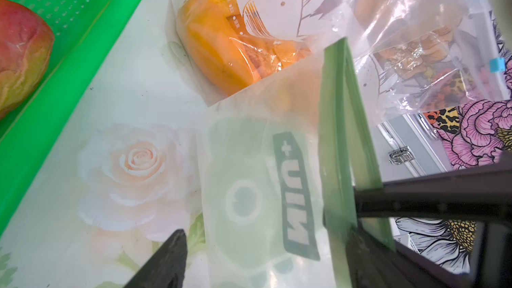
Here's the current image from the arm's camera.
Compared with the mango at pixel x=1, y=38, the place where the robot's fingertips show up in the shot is lower.
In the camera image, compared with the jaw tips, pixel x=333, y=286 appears lower.
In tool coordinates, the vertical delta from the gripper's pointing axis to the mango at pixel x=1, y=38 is 6.1 centimetres up.
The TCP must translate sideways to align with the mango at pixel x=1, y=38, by 17.6 centimetres to the left.
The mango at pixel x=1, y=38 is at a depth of 15.0 centimetres.
